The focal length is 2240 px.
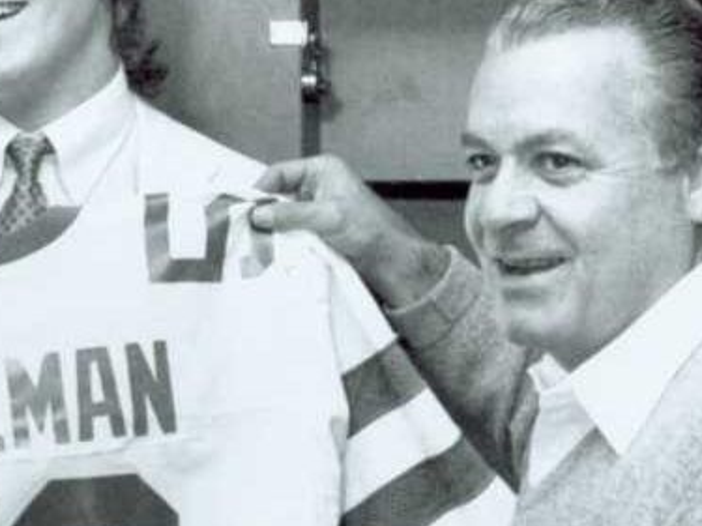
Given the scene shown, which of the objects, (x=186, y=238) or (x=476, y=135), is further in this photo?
(x=186, y=238)

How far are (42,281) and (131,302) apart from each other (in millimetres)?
81

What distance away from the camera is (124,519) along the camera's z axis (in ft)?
6.50

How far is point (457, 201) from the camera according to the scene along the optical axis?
289 centimetres

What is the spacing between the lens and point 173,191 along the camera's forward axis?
2.05 m

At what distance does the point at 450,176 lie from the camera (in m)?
2.71

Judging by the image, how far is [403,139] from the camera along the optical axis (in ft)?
9.10

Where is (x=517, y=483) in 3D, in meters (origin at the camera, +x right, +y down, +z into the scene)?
(0.16, 0.21, 2.13)

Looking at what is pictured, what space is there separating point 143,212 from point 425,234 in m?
0.96

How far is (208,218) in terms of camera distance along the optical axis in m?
1.98

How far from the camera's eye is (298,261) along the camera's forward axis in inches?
79.5

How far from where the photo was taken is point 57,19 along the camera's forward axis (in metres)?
2.06

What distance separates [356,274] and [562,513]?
0.62m

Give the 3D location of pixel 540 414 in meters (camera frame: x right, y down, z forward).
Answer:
(0.13, 0.10, 1.56)

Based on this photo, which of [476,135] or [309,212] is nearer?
[476,135]

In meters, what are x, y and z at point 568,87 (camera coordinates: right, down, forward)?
(0.14, -0.11, 1.44)

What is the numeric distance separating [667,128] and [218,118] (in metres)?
1.12

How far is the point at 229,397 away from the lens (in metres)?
2.00

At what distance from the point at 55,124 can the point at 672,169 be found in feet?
2.65

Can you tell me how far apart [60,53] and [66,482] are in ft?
1.32
